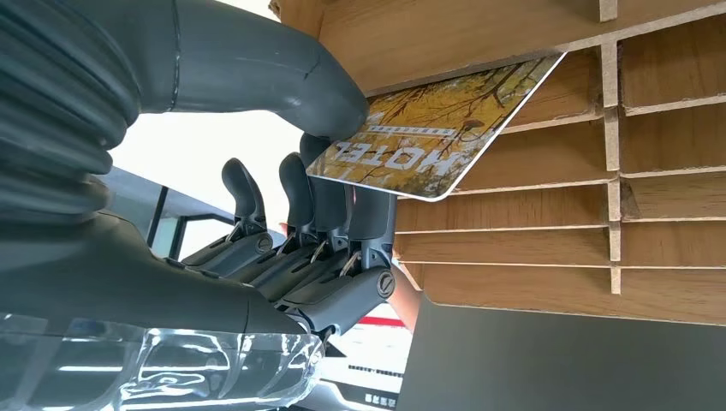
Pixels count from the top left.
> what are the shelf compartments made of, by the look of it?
They look like they're made of wood.
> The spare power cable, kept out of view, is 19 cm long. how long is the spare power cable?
19 cm
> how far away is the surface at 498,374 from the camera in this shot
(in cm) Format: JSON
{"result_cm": 25.1}
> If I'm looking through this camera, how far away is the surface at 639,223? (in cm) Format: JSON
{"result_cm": 15.2}
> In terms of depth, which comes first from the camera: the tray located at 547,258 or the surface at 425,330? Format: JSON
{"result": "tray located at 547,258"}
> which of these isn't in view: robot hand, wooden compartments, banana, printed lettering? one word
Banana
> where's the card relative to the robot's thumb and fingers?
The card is held between the thumb and the fingers.
